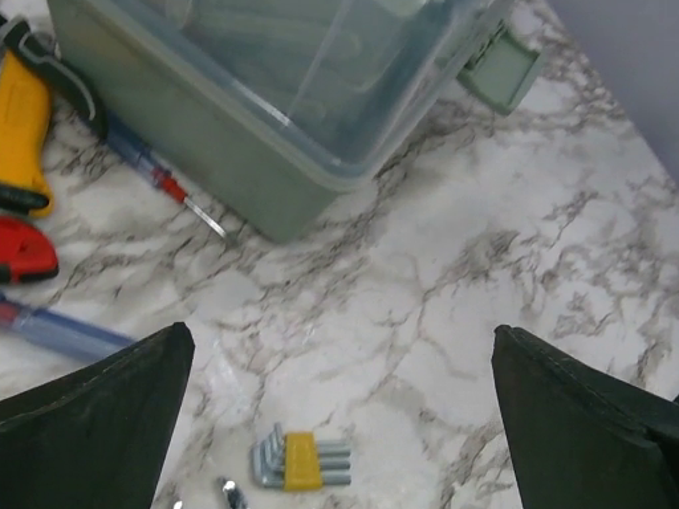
Query: From where this photo was taken, how far away is the spot at (362,65) (m)? Leave out the unit.
Result: 0.233
Query: What distance separates the spot at (47,85) from the camera (m)? Leave out the unit.
Result: 0.332
Query: checking depth order, the spot at (167,110) or the spot at (110,394) nearer the camera?
Result: spot at (110,394)
Query: How far is the spot at (377,13) from where the picture was taken (m)? Leave out the unit.
Result: 0.215
Query: From the camera, how far is the spot at (253,389) (m)? Leave out the unit.
Result: 0.319
